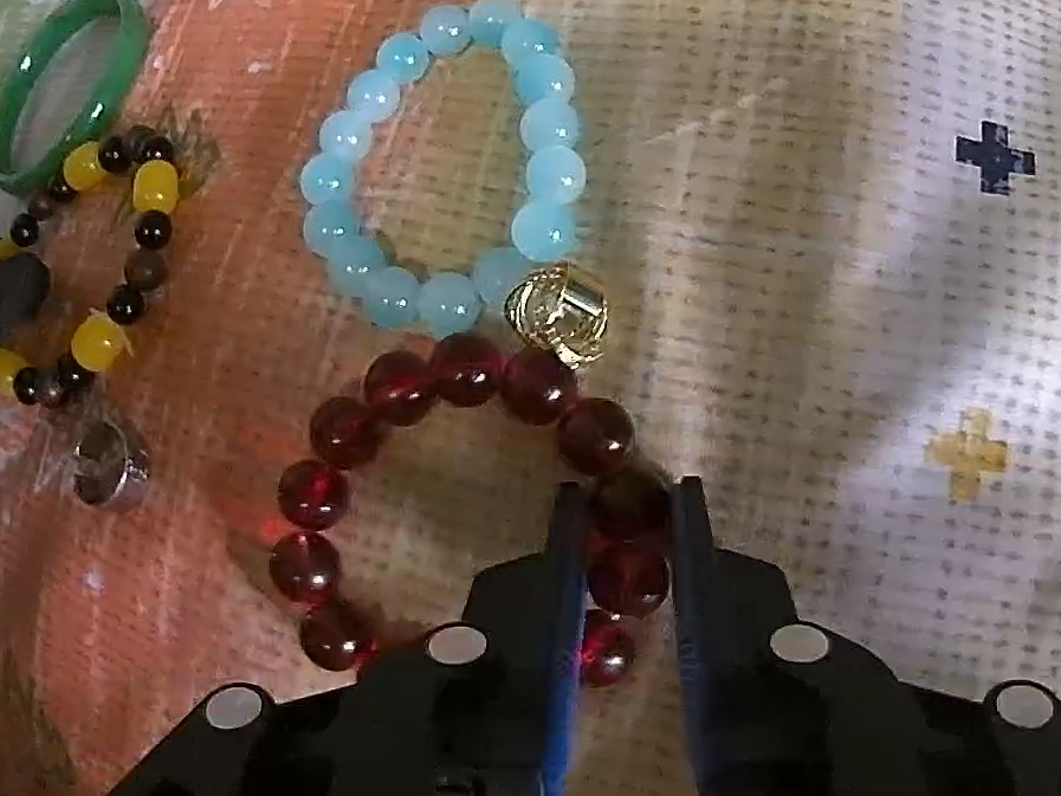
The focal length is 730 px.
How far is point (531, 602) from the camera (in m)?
0.09
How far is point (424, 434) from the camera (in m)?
0.13
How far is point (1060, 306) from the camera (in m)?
0.12
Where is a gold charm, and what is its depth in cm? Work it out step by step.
Pixel: (560, 311)
Opposite edges: (523, 280), (603, 345)
Apparent size = √((603 - 523)² + (345 - 280)²) = 103 px
Real size ≈ 1.9 cm
Distance = focal length · real size / apparent size = 730 · 1.9 / 103 = 13.5 cm
